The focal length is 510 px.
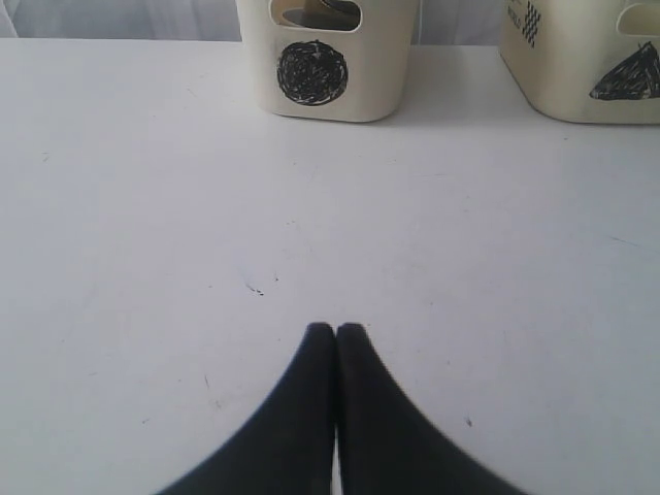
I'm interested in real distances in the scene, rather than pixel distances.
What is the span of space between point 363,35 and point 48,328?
0.325m

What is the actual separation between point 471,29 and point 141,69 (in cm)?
43.0

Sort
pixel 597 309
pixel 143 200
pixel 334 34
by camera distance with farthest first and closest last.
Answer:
pixel 334 34 → pixel 143 200 → pixel 597 309

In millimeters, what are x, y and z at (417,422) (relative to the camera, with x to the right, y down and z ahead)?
(13, 30, 77)

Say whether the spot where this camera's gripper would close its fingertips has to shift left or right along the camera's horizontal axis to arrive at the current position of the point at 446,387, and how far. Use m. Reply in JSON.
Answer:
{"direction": "right", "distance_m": 0.062}

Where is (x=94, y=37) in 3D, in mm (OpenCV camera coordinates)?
(-338, -270, 741)

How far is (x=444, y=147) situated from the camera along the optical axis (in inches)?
18.73

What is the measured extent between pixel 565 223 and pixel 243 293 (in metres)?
0.249

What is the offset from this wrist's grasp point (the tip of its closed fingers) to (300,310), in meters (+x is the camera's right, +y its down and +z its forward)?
(-0.019, 0.022, 0.195)

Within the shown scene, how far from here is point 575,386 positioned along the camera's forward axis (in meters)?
0.278

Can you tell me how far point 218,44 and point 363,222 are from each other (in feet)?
1.311

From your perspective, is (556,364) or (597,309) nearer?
(556,364)

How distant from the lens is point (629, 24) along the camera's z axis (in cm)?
41.8

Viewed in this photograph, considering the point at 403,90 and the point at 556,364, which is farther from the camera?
the point at 403,90

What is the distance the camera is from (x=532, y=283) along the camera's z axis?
0.340 metres

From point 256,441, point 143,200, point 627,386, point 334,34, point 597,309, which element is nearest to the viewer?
point 256,441

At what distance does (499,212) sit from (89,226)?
0.311 metres

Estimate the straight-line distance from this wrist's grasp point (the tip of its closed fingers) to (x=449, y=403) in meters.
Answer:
0.170

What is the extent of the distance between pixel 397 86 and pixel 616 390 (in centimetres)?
32.7

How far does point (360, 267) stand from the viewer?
13.66 inches

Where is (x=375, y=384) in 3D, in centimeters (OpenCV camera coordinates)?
(0.8, 2.8, 8.8)

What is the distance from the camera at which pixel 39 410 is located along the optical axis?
10.20 inches

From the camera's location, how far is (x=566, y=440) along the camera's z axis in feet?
0.828

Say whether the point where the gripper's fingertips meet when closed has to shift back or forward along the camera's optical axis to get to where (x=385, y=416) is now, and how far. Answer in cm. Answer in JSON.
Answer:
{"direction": "back", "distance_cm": 4.2}

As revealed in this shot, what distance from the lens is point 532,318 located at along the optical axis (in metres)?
0.315

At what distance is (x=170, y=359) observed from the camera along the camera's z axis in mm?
285
